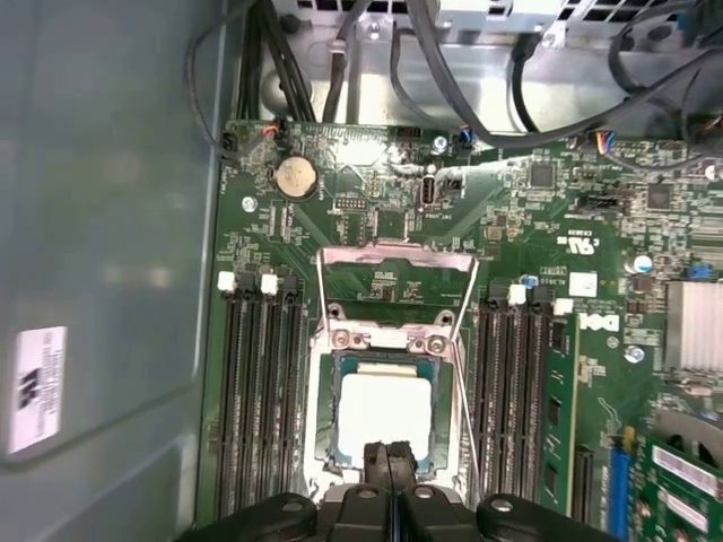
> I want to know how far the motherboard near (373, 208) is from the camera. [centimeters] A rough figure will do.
23
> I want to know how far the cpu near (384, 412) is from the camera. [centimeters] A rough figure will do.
21
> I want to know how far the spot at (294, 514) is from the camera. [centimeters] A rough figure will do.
10
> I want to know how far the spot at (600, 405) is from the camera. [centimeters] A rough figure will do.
22
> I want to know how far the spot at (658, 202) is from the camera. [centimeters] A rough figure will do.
22
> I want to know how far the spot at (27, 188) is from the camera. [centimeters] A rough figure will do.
11
